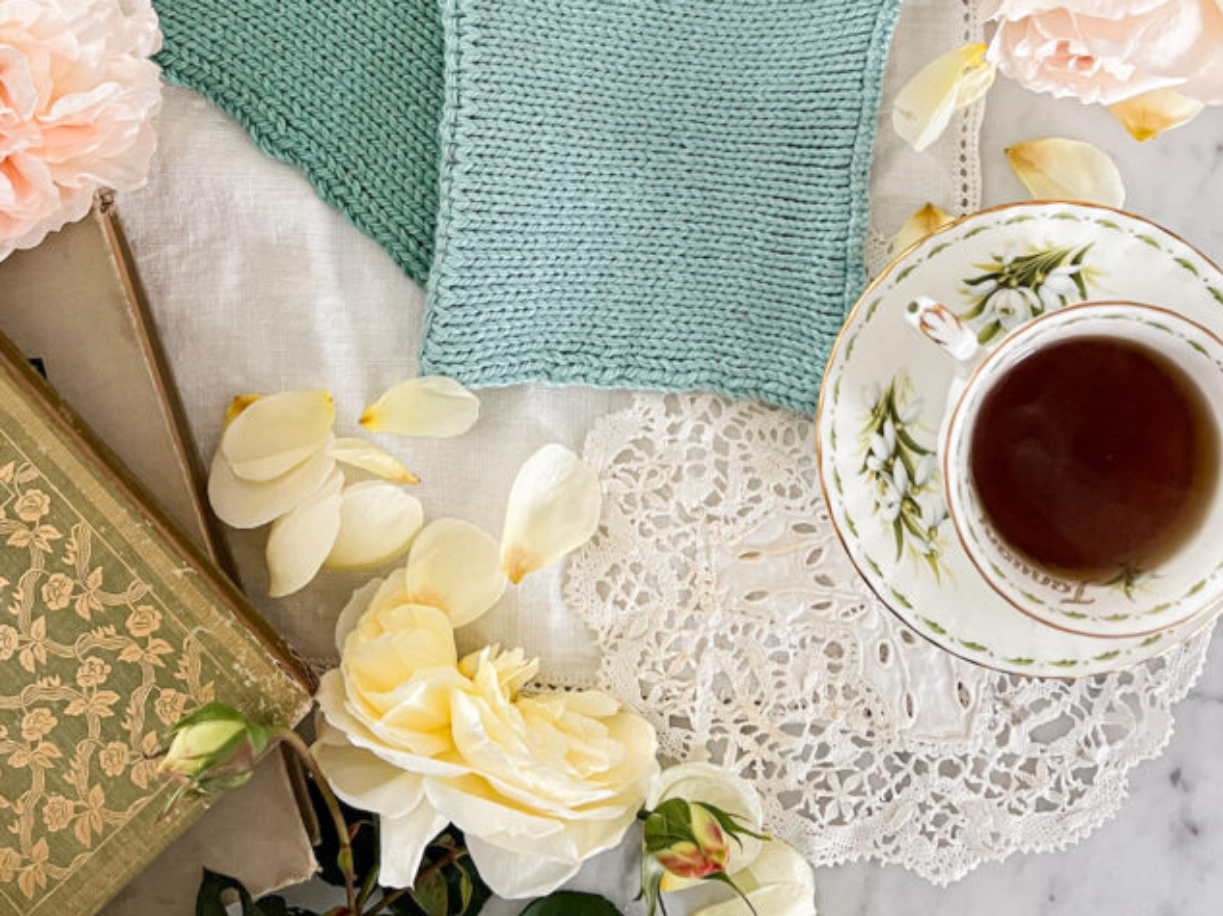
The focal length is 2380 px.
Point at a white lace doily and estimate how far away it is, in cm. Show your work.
Pixel: (832, 662)
Opposite edges: (589, 456), (1092, 828)
Apparent size = √((1092 − 589)² + (828 − 456)²) = 626 px
True size ≈ 19.6 cm
Depth = focal length × true size ÷ apparent size = 2380 × 19.6 ÷ 626 = 74.5 cm
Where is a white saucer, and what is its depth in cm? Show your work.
Pixel: (921, 388)
Opposite edges: (890, 604), (1098, 211)
Apparent size = √((1098 − 890)² + (604 − 211)²) = 445 px
True size ≈ 13.0 cm
Depth = focal length × true size ÷ apparent size = 2380 × 13.0 ÷ 445 = 69.5 cm
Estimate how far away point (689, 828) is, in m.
0.698
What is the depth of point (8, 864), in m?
0.688
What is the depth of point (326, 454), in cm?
74.0
